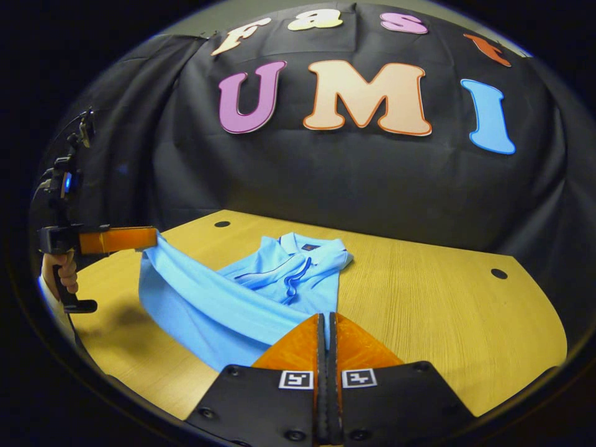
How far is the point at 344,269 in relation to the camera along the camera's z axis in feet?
1.266

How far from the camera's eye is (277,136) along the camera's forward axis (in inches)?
22.09

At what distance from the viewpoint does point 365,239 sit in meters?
0.524

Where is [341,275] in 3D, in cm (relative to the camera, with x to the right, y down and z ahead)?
(8.1, 11.4, 36.2)

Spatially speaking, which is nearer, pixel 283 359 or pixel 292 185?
pixel 283 359

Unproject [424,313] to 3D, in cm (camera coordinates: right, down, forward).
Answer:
(19.7, 16.4, 23.7)

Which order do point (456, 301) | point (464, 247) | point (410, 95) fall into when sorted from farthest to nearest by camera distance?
point (464, 247), point (410, 95), point (456, 301)

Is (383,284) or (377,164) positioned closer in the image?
(383,284)

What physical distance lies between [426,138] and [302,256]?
1.511 ft

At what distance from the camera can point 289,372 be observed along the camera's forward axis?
0.200 ft

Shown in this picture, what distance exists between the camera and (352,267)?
39.0cm

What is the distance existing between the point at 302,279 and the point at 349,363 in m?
0.271

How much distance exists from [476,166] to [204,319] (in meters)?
0.701

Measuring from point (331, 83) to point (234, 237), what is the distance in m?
0.585

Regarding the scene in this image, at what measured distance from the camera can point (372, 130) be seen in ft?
1.480

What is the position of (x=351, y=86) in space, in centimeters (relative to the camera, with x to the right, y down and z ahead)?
(13.0, -44.9, 42.2)

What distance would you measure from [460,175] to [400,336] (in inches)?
18.80

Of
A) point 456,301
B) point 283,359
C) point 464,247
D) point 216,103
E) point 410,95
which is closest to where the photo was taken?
point 283,359

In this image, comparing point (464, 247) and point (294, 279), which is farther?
point (464, 247)

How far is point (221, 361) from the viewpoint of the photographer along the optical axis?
162 millimetres

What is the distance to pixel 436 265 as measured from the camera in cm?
37.0

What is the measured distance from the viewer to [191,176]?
2.480 feet

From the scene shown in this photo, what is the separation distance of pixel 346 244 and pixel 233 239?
0.306 metres
